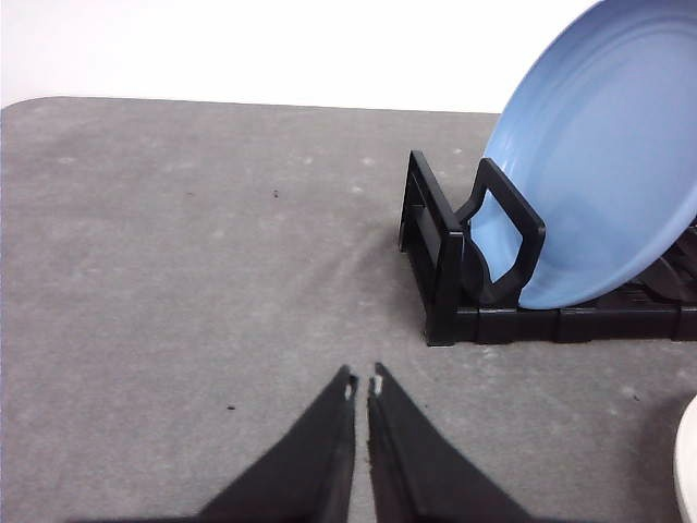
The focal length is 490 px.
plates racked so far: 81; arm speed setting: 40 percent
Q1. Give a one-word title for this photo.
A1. Tableware

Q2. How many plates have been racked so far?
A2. 81 plates have been racked so far.

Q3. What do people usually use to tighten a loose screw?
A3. A screwdriver

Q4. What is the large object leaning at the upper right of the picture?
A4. A blue plate

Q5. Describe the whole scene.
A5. A blue plate stands tilted in a black rack on the right side of a speckled grey surface. Part of a round white object shows at the lower right edge, and two dark gripper fingers reach in from the bottom. Most of the left side of the surface is empty, and the background is plain white.

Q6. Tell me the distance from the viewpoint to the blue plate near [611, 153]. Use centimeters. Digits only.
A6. 29.9

